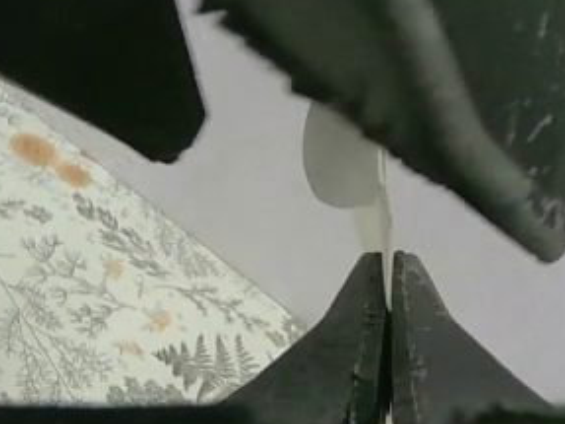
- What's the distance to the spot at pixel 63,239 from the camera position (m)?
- About 0.658 metres
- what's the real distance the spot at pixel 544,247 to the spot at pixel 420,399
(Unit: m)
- About 0.021 metres
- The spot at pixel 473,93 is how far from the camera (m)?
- About 0.061 metres
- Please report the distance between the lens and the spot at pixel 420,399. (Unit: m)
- About 0.079 metres
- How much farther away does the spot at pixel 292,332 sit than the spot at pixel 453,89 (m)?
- About 0.668 metres
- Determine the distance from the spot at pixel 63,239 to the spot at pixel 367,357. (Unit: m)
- About 0.593 metres
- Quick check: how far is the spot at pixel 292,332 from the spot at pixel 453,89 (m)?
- About 0.679 metres
